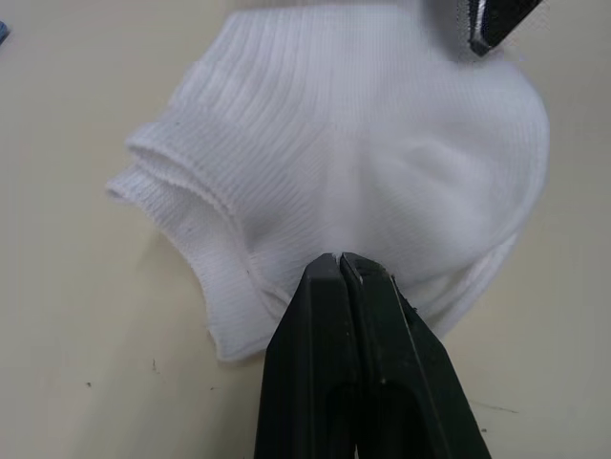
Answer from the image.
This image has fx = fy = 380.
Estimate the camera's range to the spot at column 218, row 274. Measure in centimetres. Approximately 9.3 centimetres
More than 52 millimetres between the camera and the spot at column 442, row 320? Yes
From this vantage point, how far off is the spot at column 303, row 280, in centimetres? Approximately 7.8 centimetres
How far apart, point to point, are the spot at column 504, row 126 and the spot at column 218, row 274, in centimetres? Approximately 8.0 centimetres
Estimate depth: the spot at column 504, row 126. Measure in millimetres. Approximately 93 millimetres
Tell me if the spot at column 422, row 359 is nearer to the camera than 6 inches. Yes
